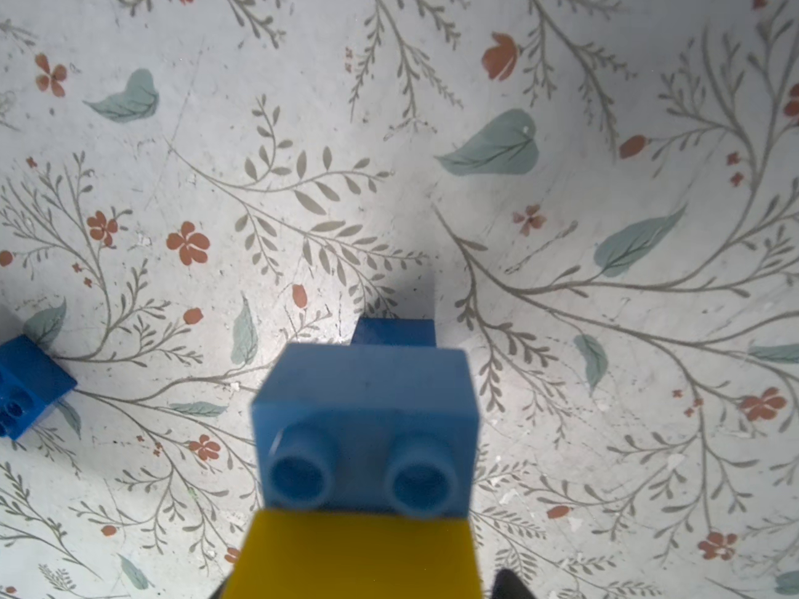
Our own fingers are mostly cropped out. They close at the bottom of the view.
- Give me the side offset to the blue block located at (15,382), measured from the fingertips.
- left: 159 mm
- What translation, sideways and vertical only, points the jaws at the small blue brick located at (377,330)?
- left: 2 mm, then up: 25 mm
- how far do the fingers have to go forward to get to the blue block located at (15,382)
- approximately 92 mm
